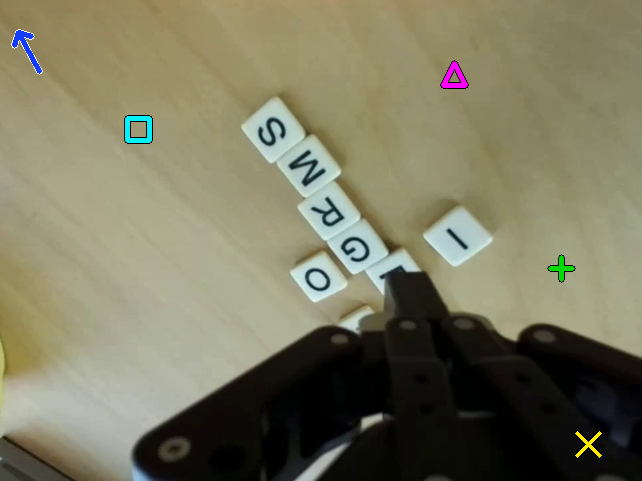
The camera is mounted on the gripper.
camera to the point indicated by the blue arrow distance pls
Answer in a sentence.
The point indicated by the blue arrow is at a depth of 19.7 cm.

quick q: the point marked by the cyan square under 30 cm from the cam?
yes

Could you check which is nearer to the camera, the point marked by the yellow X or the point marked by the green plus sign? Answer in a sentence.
Comparing the point marked by the yellow X and the point marked by the green plus sign, the smaller distance from the camera belongs to the point marked by the yellow X.

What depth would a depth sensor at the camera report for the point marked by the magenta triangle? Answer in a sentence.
The estimated depth of the point marked by the magenta triangle from the camera is 16.2 cm.

